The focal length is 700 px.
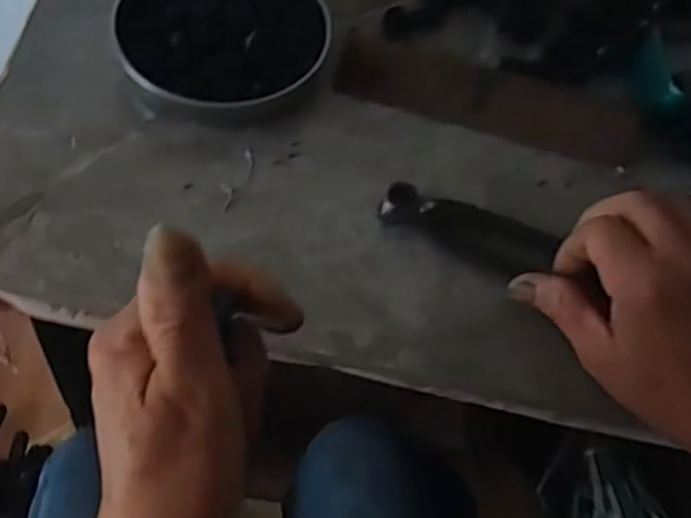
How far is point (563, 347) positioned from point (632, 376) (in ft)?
0.123

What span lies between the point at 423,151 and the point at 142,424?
0.297 meters

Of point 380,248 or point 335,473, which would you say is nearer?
point 380,248

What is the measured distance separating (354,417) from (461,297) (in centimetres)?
17.8

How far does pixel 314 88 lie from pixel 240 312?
0.270 metres

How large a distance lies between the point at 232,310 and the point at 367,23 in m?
0.331

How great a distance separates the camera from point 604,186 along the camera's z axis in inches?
19.02

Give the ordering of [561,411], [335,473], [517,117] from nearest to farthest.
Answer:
[561,411], [517,117], [335,473]

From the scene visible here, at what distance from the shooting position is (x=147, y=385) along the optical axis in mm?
222

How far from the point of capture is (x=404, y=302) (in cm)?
41.6

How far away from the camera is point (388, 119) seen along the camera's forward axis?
1.562 feet

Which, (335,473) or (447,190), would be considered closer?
(447,190)

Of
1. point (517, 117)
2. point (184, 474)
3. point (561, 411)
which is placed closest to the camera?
point (184, 474)

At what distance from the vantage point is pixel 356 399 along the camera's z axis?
568mm

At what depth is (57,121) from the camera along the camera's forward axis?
0.435 m

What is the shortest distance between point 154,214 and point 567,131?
267 millimetres

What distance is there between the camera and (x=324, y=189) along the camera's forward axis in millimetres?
442

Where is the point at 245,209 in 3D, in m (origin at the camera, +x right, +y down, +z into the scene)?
(-0.061, -0.030, 0.422)

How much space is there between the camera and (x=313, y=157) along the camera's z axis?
0.452 metres

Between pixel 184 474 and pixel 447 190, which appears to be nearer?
pixel 184 474

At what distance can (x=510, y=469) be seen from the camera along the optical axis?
1.157 metres

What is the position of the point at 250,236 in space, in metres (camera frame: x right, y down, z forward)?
(-0.057, -0.013, 0.411)

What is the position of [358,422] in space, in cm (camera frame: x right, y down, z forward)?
(0.7, 12.6, 55.8)
